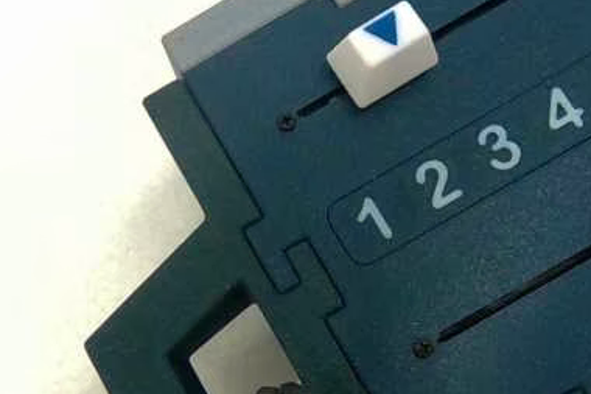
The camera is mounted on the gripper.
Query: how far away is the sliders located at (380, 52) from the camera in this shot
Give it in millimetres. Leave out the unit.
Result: 132
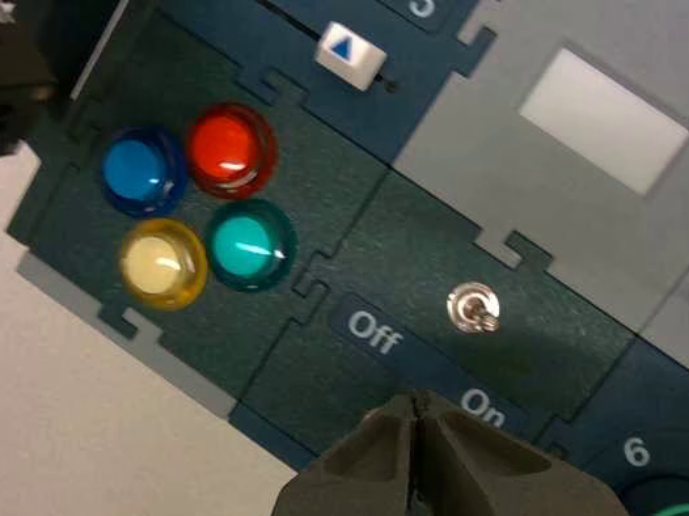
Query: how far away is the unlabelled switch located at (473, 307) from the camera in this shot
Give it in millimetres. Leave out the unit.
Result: 192
